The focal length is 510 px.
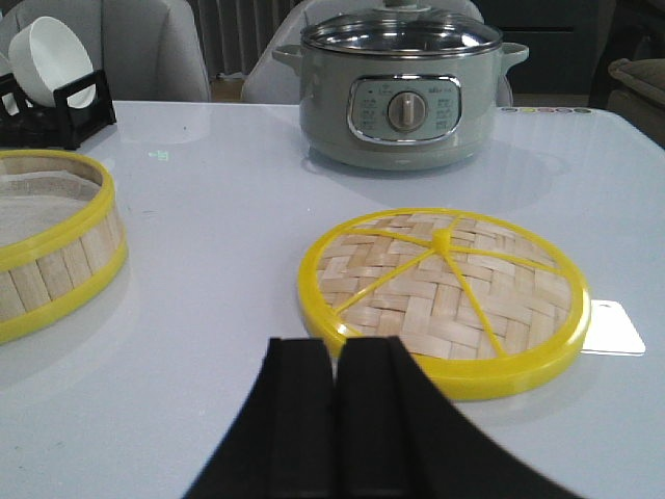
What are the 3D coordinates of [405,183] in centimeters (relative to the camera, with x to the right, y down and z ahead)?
(8.9, -6.3, 59.1)

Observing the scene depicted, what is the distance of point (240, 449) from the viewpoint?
77 millimetres

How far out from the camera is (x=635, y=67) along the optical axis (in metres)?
1.471

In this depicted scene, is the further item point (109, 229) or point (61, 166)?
point (61, 166)

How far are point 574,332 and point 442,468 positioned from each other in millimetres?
306

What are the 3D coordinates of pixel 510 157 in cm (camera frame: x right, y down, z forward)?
(23.3, -10.3, 65.9)

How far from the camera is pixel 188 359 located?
1.145ft

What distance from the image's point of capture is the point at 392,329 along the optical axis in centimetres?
33.5

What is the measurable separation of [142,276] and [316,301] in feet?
0.532

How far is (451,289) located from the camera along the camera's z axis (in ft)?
1.168

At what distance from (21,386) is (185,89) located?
0.669m

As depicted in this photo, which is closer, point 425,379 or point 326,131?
point 425,379

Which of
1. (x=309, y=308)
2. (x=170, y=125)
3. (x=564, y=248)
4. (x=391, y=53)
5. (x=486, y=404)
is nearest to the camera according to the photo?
(x=486, y=404)

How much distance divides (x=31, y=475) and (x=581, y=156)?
657 mm

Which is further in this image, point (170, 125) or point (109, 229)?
point (170, 125)

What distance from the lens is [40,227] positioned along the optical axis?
44.4 cm

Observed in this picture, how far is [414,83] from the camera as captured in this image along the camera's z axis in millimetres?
529

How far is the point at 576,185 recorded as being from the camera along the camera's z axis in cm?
58.5

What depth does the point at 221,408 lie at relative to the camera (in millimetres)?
313

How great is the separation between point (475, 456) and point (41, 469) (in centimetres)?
28.7

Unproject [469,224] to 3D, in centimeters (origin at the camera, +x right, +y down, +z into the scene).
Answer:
(12.1, -1.2, 44.3)

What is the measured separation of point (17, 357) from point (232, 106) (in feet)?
1.921

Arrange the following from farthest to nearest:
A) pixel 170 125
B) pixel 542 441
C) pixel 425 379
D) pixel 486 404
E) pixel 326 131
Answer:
pixel 170 125 > pixel 326 131 > pixel 486 404 > pixel 542 441 > pixel 425 379
